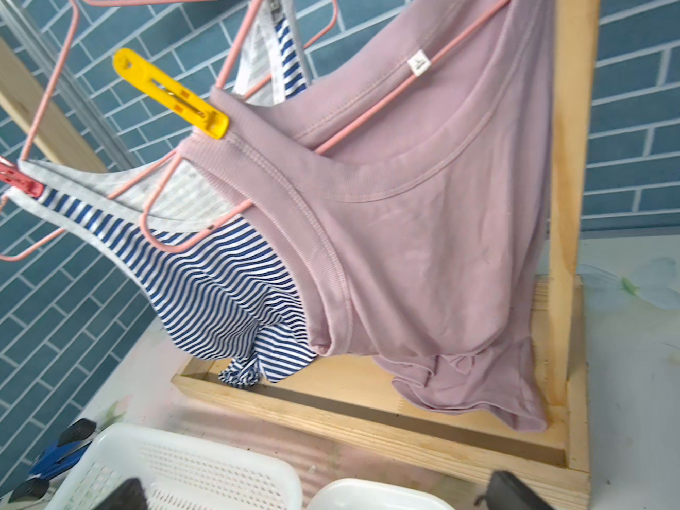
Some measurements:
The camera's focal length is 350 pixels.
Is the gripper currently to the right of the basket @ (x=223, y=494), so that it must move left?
Yes.

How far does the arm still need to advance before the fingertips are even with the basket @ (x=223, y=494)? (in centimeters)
22.9 cm.

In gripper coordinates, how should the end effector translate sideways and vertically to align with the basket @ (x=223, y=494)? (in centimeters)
Left 11.3 cm, down 33.3 cm.

